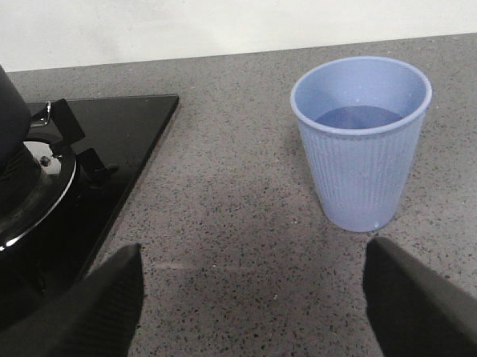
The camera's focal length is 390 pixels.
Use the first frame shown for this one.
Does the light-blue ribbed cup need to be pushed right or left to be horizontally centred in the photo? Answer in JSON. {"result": "left"}
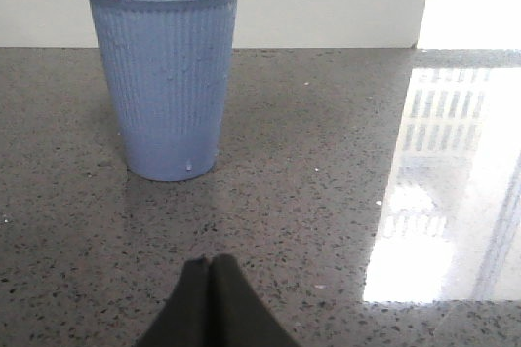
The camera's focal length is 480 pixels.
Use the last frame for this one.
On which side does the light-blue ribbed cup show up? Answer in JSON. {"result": "left"}
